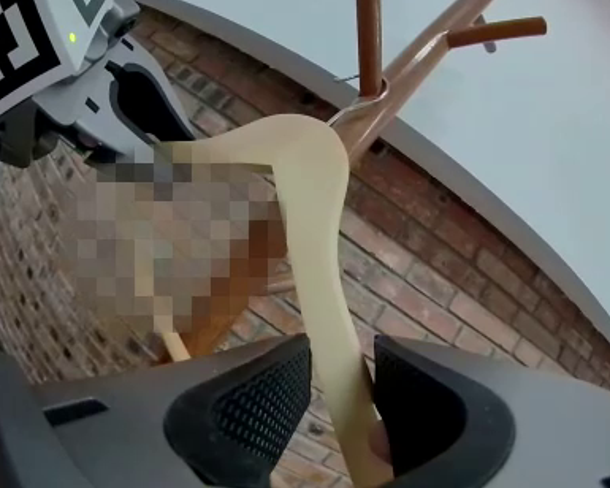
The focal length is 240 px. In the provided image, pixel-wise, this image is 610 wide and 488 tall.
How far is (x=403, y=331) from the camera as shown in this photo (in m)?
0.46

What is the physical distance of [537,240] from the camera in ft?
1.01

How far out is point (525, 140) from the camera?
294mm

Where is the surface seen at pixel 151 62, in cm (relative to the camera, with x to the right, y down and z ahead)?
(-13.3, -14.1, 15.3)

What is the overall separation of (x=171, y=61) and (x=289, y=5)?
376 mm

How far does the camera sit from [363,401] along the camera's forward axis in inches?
3.82

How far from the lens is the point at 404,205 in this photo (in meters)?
0.46

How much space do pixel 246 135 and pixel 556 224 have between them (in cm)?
51.5

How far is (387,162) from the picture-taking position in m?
0.46

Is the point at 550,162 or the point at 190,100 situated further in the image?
the point at 190,100

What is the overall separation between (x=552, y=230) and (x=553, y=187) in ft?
0.27

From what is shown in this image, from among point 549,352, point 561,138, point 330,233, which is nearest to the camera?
point 330,233

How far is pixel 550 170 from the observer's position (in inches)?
11.39

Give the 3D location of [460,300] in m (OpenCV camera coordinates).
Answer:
(0.325, 0.130, 0.443)

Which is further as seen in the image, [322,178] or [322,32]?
[322,32]

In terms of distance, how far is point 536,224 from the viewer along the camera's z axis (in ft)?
0.97

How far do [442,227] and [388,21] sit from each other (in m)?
0.43

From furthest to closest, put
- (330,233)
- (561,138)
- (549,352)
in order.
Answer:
(549,352), (561,138), (330,233)

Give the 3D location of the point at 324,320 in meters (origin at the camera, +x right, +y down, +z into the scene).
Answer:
(0.008, 0.035, 0.107)

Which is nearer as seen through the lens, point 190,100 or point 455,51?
point 455,51

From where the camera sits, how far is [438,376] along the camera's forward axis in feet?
0.21

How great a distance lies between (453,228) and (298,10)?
55.2 centimetres

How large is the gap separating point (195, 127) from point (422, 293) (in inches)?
24.37
